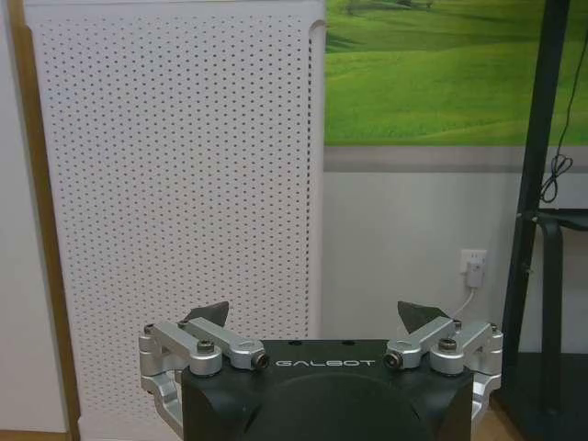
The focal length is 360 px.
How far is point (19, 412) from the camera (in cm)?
88.3
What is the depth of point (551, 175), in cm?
101.9
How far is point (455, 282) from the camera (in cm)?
123.6
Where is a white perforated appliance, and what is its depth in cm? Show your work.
Position in the image: (182, 106)
Opposite edges: (57, 220), (320, 220)
Span in pixels = 320 − 57 = 263 px
True span ≈ 54.0 cm
Depth = focal length × true span ÷ span in pixels = 360 × 54.0 ÷ 263 = 73.9 cm
